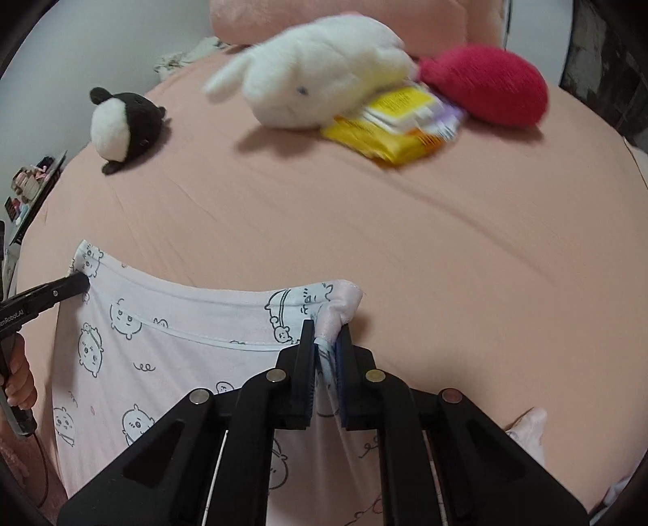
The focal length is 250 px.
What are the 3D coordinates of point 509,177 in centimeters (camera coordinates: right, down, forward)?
(18.8, -9.4, 19.0)

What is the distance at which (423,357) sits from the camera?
13.5 centimetres

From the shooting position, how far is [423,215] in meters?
0.180

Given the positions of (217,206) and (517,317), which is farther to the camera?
(217,206)

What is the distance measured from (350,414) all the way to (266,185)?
19.8cm

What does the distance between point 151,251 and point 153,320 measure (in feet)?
0.311

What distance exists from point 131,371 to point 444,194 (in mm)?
271

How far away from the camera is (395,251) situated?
169 mm

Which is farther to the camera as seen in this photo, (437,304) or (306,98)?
(306,98)

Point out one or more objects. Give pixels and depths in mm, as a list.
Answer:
- white plush rabbit [316,84]: 177 mm
- yellow packet [400,129]: 199 mm
- garment [170,356]: 126 mm
- red knitted ball [486,84]: 168 mm

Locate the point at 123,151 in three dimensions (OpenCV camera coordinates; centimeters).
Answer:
(-30.7, -18.4, 26.5)

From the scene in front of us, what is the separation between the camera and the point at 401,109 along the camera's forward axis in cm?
20.5

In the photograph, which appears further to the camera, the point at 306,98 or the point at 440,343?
the point at 306,98

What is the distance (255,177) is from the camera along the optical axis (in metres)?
0.221

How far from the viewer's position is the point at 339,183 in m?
0.203

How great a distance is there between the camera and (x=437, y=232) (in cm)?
17.2

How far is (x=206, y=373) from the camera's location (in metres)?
0.121

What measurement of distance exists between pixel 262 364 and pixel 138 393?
0.091 m
